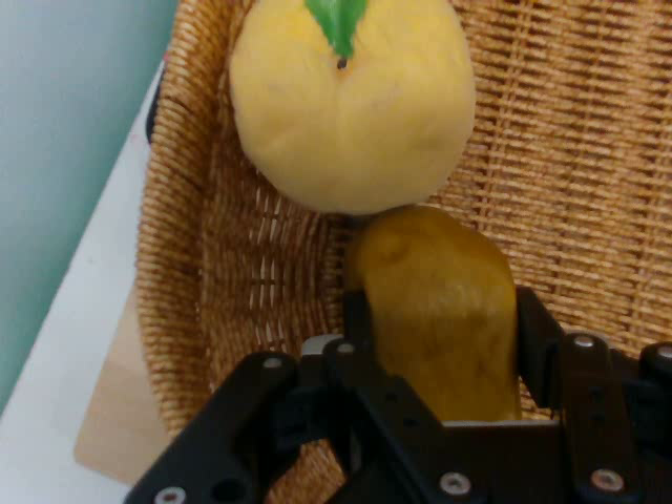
(1) Find the real distance, not the image one, between the brownish-yellow fruit at (441,310) and the point at (403,236).
Solution: 29mm.
(2) Depth of the point at (321,305) from the viewer?
Solution: 244mm.
(3) Guess how far the point at (643,180) is from the lens.
Solution: 233mm.
(4) Taking depth into account, what's the distance between the point at (200,171) and the point at (321,305)?
Solution: 73mm.
(5) Please tell me whether the point at (403,236) or the point at (70,101) is farther from the camera.
Solution: The point at (70,101).
(6) what depth is the point at (200,171) at
Solution: 201mm.
